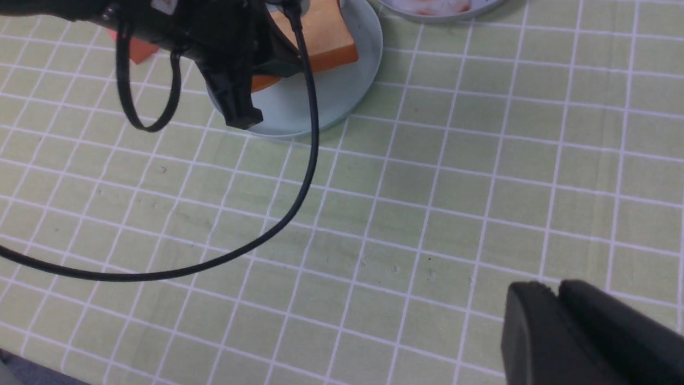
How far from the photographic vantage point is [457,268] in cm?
40.0

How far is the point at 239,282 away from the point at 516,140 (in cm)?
27.3

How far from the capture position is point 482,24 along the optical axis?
482 mm

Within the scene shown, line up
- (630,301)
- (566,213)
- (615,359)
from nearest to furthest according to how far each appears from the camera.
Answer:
(615,359) < (630,301) < (566,213)

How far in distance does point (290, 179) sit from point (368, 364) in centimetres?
18.1

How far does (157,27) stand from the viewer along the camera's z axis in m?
0.322

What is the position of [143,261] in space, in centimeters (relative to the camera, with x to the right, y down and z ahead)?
(-18.7, 6.5, 47.0)

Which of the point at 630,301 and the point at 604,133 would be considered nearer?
the point at 630,301

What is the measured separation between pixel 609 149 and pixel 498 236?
0.117 metres

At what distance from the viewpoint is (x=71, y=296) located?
0.473 metres

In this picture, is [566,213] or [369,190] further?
[369,190]

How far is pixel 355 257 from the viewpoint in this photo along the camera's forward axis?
1.390ft

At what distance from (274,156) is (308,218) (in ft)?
0.250

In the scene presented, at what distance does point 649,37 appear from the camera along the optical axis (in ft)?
1.432

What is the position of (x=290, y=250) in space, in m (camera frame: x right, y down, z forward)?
(-0.046, 0.051, 0.440)

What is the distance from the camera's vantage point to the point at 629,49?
1.431ft

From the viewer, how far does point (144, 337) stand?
441mm

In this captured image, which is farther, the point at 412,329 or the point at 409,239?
the point at 409,239

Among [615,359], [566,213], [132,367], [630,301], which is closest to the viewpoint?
[615,359]

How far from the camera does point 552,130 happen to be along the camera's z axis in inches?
16.72

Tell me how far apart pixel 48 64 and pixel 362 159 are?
414 millimetres

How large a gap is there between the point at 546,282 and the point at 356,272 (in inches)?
5.95

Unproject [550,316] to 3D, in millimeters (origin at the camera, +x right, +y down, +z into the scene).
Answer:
(40, 23, 93)
